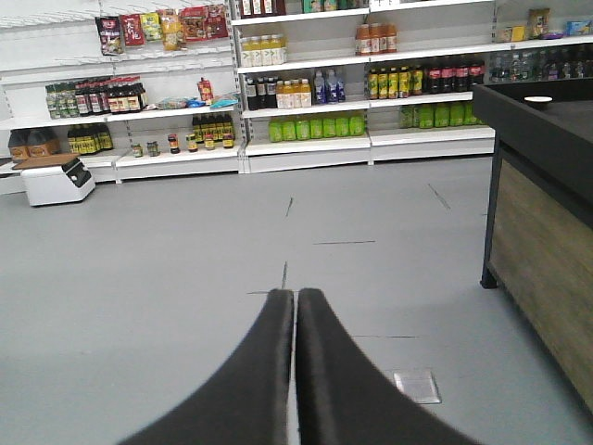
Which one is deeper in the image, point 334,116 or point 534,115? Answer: Point 334,116
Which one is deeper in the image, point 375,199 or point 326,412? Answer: Point 375,199
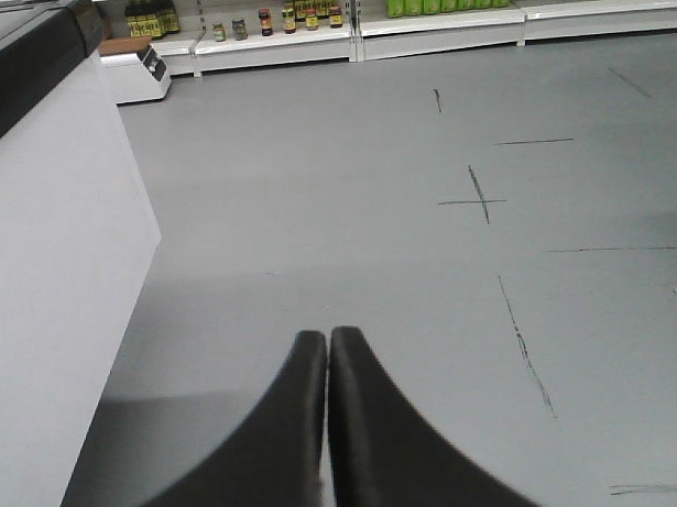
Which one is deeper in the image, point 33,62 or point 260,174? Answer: Point 260,174
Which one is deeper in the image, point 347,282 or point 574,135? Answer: Point 574,135
